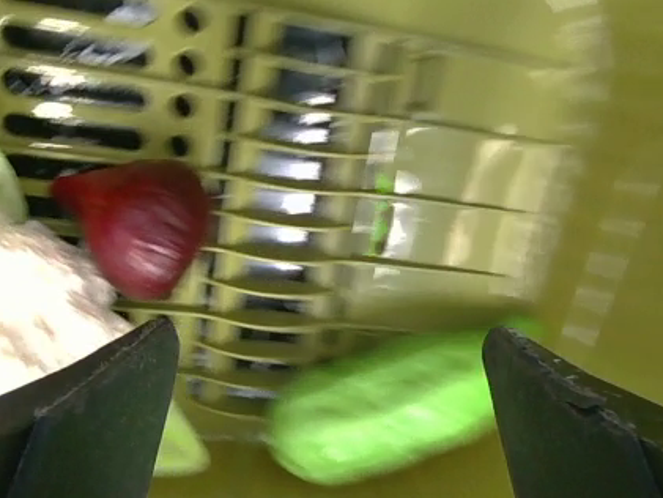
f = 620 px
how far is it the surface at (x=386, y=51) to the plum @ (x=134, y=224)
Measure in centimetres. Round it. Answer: About 13 cm apart.
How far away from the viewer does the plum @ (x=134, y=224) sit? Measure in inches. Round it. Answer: Somewhere near 8 in.
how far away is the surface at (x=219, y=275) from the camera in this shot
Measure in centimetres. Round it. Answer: Depth: 28 cm.
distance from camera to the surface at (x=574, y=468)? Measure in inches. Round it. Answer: I'd estimate 4 in.
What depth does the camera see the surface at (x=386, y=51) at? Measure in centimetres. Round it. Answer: Looks like 26 cm.
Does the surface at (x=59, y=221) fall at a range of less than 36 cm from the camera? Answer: yes
